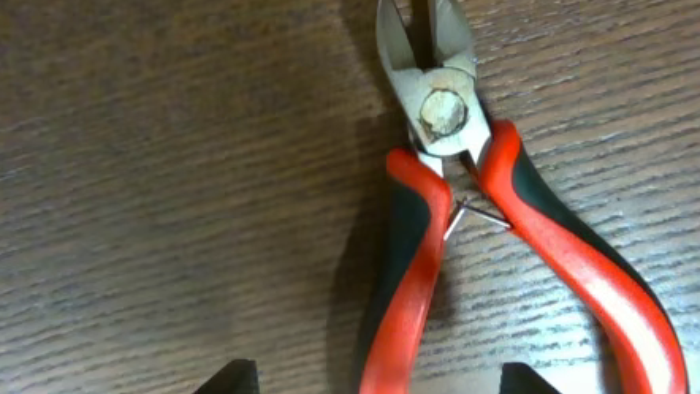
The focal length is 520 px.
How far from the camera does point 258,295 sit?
0.108 metres

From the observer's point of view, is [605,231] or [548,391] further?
[605,231]

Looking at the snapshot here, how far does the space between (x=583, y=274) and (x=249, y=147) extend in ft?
0.223

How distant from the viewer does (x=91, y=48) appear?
0.314 ft

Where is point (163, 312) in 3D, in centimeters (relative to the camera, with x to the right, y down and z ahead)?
(-3.9, 2.4, 10.9)

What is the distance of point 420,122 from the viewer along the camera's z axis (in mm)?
89

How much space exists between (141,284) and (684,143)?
0.375 feet

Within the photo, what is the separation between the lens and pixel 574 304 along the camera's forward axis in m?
0.109

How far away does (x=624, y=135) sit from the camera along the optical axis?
0.100 metres

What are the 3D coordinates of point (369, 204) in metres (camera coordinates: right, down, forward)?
(0.004, 0.002, 0.103)

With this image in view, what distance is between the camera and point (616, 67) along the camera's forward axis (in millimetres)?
96

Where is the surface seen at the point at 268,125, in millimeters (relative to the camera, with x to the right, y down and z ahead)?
(-15, -14, 99)

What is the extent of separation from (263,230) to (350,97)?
3.2 centimetres

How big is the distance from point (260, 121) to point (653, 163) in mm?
79

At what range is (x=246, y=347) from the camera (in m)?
0.111

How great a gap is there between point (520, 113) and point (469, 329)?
0.047 metres

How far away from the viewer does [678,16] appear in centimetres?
9.4

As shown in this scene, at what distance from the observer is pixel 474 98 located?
8.8 centimetres

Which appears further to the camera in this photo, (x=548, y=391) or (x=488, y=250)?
(x=488, y=250)

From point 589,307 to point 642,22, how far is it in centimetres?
5.6
